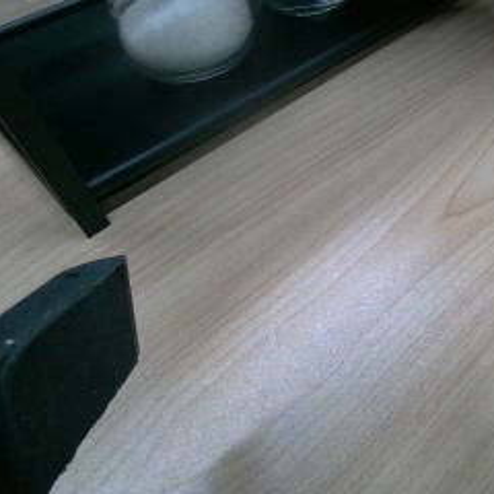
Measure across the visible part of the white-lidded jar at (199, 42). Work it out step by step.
True size ~ 5.8 cm
Opposite edges: (122, 42), (248, 42)
Size in the image = 248 - 122 = 126 px
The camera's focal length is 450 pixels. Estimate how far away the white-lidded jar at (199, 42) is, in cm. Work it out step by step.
Distance = focal length * true size / size in the image = 450 * 5.8 / 126 = 20.7 cm
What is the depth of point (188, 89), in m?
0.212
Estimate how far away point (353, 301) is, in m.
0.139
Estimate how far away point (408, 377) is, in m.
0.121
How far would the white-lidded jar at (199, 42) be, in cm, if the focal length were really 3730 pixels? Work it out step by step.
Distance = focal length * true size / size in the image = 3730 * 5.8 / 126 = 171.7 cm
